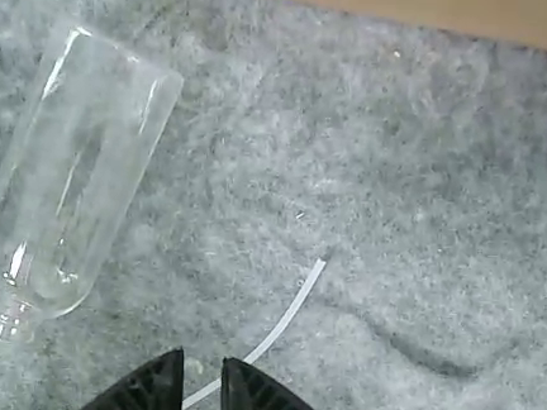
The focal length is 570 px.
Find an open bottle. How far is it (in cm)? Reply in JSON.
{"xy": [71, 180], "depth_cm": 21.4}
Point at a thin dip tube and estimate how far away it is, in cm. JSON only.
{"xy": [277, 333], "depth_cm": 21.4}
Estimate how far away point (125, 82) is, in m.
0.205
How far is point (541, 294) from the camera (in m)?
0.199
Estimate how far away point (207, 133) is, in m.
0.205
